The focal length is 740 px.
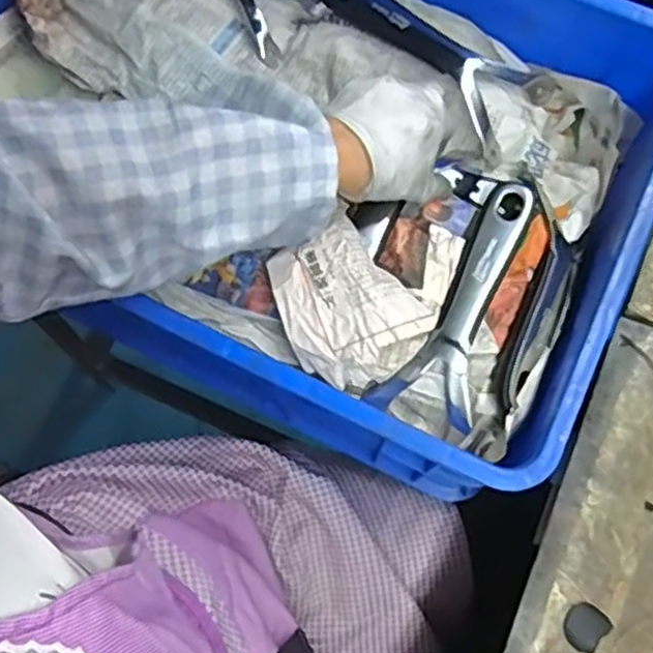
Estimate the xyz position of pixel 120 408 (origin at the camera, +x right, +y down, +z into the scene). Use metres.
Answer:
(-0.341, 0.136, 1.218)

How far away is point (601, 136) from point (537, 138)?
0.167ft

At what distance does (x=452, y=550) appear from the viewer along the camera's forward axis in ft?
2.03

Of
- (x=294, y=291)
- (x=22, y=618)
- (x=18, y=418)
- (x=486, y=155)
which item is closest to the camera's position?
(x=22, y=618)

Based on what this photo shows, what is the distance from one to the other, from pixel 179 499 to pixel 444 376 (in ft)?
0.73

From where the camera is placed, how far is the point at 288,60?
61.2 centimetres

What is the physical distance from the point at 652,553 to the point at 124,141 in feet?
1.25

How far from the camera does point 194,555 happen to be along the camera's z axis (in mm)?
492

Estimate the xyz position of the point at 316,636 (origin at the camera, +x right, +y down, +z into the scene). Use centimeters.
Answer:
(-0.8, 25.3, 59.7)

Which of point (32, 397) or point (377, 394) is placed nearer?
point (377, 394)

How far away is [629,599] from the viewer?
43.7 cm

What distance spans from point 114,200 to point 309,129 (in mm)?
123

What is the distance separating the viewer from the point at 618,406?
0.47 meters

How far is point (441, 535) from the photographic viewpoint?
2.036ft

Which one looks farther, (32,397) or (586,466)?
(32,397)

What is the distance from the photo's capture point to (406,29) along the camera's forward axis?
1.917 feet

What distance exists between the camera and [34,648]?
0.24 meters

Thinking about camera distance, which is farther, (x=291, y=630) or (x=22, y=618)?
(x=291, y=630)

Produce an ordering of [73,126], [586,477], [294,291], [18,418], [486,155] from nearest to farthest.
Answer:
[73,126], [586,477], [294,291], [486,155], [18,418]

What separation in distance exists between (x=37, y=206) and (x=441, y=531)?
16.56 inches

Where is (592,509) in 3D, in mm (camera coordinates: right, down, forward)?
(162, 112, 452)

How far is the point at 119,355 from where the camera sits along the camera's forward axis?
111.1 centimetres

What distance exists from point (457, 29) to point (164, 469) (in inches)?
16.26
